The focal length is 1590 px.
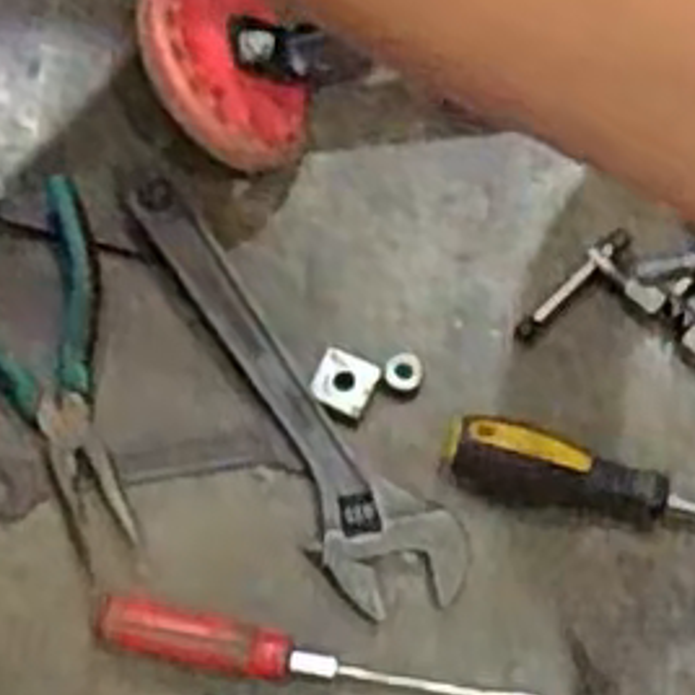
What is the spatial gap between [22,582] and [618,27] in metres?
0.553

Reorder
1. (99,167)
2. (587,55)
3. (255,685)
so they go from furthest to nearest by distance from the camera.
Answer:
(99,167), (255,685), (587,55)

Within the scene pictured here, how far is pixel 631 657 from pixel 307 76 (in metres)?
0.316

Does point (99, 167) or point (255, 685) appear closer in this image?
point (255, 685)

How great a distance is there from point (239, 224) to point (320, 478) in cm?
13.7

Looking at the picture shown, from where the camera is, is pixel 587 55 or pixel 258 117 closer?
pixel 587 55

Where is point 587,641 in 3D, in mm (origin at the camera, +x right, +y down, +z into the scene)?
(110, 135, 717)

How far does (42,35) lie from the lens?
824 millimetres

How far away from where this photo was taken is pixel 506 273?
30.55 inches

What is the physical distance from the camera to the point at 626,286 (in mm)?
760

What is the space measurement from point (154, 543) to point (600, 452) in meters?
0.213

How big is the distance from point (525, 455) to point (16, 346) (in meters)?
0.250

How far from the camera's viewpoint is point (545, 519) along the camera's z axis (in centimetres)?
73.4

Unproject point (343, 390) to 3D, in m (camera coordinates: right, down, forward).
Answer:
(-0.002, 0.020, 0.753)

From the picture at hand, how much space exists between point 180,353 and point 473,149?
177 mm

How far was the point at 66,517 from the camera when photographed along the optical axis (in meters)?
0.737

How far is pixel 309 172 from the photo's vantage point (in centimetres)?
79.9

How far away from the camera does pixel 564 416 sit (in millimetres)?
757

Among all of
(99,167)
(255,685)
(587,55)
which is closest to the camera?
(587,55)

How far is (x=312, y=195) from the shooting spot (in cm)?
79.0

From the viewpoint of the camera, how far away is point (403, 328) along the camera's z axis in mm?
776

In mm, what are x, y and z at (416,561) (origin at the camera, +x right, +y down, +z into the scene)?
(32, 99, 726)
